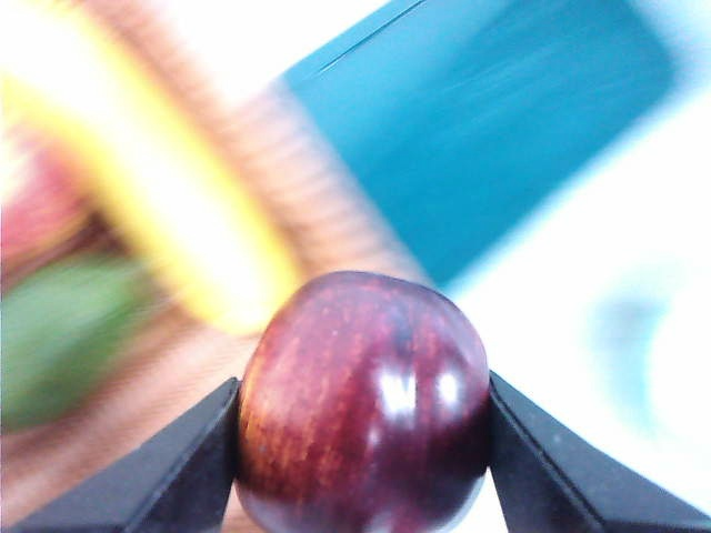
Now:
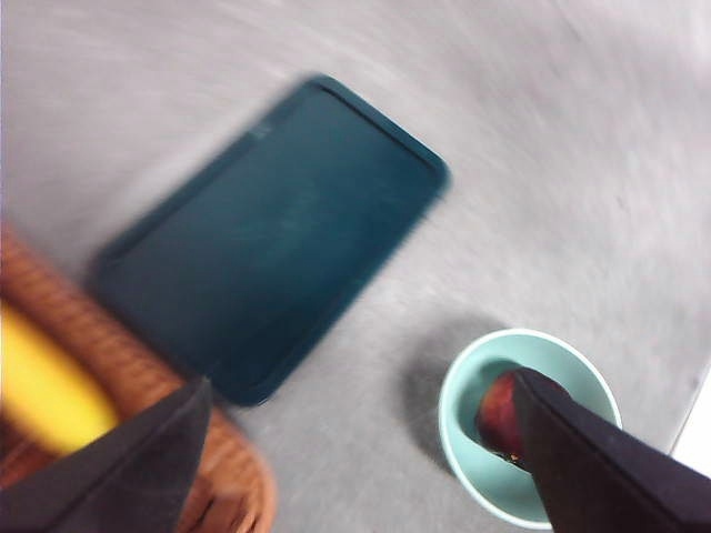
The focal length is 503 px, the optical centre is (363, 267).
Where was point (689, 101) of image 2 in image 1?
out of view
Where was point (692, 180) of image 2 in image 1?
out of view
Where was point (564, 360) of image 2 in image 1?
out of view
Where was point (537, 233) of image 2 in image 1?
out of view
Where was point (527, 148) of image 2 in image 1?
out of view
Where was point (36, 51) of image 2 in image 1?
out of view
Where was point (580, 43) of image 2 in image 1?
out of view
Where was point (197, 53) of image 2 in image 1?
out of view
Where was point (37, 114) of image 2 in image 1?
out of view
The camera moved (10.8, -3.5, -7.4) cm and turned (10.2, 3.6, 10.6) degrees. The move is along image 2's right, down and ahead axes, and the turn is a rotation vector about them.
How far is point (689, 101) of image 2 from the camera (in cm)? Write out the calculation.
Match in image 1: out of view, so can't triangulate
Estimated depth ≈ 52.2 cm
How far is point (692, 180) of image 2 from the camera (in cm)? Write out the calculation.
Match in image 1: out of view, so can't triangulate
Estimated depth ≈ 48.4 cm
